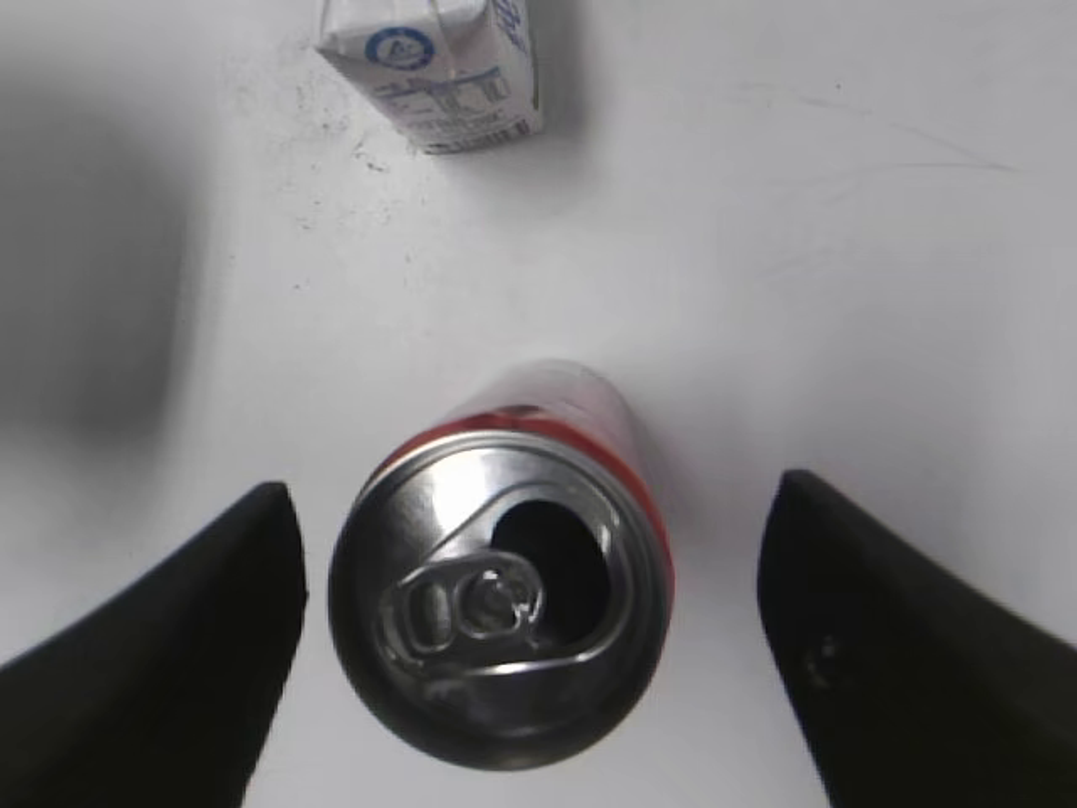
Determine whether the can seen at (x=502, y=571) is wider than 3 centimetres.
yep
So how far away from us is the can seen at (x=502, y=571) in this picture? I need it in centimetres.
12.5 centimetres from the camera.
